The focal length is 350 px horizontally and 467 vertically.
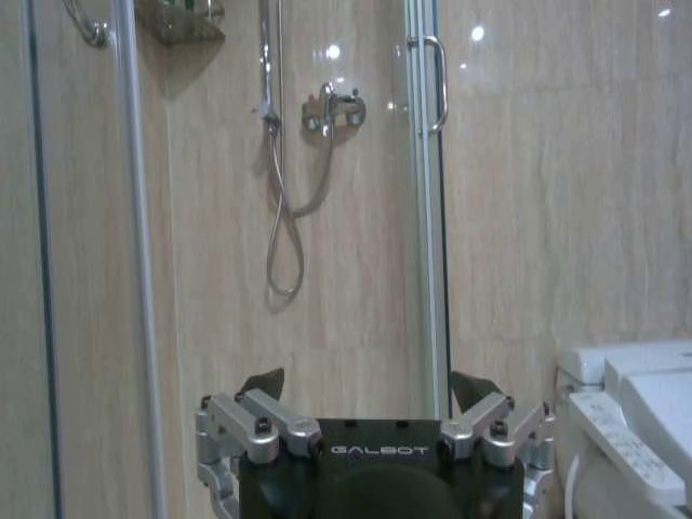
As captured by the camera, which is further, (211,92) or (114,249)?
(211,92)

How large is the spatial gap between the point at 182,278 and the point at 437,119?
3.053 feet

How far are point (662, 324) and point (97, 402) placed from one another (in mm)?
1648

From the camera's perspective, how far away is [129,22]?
505 mm

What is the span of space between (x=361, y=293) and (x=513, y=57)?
76.0 cm

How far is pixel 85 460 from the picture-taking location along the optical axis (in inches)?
32.98

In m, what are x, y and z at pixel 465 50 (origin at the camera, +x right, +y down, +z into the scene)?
(0.373, -0.522, 1.166)

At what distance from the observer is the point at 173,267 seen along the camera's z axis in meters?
1.22

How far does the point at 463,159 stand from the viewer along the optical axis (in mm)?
1167

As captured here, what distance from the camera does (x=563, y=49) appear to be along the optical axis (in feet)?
3.77

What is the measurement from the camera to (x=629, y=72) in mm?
1137

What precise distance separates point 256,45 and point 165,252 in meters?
0.60

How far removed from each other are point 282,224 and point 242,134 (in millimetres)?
267

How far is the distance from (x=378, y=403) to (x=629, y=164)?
3.256 feet

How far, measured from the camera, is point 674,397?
0.77 metres

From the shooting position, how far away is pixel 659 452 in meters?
0.74

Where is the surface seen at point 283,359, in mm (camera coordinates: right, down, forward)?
(-230, 247, 1198)

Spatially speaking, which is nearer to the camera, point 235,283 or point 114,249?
point 114,249

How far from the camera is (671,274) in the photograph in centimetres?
112.9

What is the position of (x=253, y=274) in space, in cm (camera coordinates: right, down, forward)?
(-33.3, 3.0, 120.1)

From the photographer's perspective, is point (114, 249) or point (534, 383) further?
point (534, 383)
